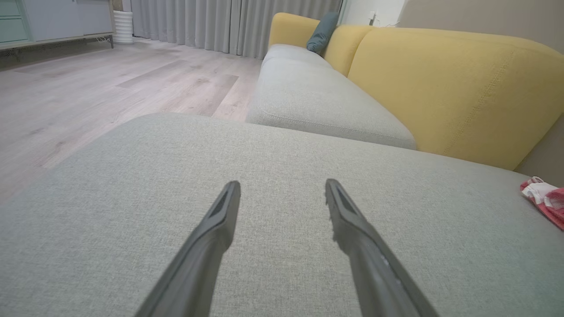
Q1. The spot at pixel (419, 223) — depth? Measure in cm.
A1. roughly 26.9 cm

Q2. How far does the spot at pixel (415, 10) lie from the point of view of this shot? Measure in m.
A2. roughly 1.386 m

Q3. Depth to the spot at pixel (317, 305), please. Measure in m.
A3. roughly 0.179 m

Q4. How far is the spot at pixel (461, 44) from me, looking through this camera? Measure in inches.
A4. roughly 25.6 in

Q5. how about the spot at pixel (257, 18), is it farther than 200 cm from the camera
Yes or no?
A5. yes

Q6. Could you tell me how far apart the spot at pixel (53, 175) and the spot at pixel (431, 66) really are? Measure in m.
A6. roughly 1.022 m

